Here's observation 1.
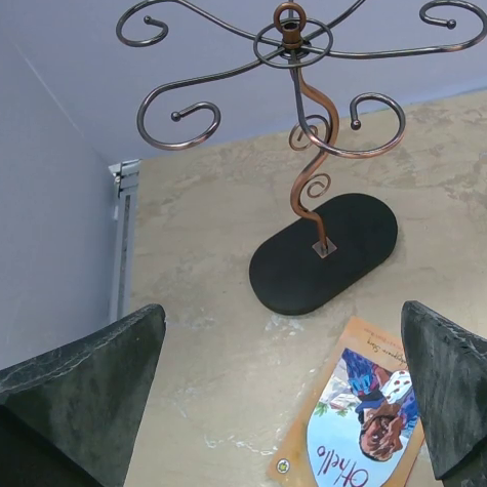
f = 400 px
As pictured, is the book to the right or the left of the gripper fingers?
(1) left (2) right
2
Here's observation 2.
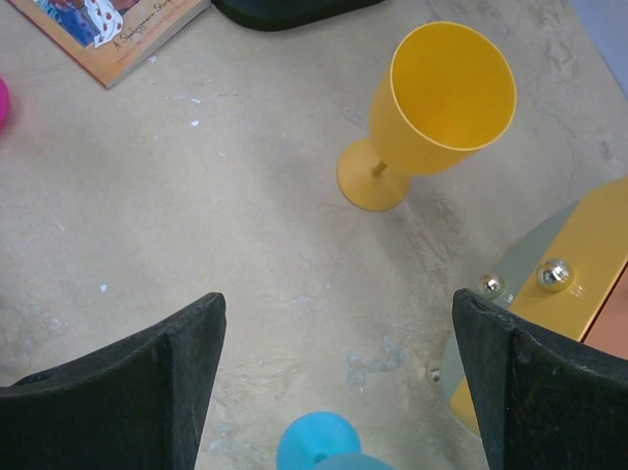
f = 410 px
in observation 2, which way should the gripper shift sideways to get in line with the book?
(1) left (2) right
1
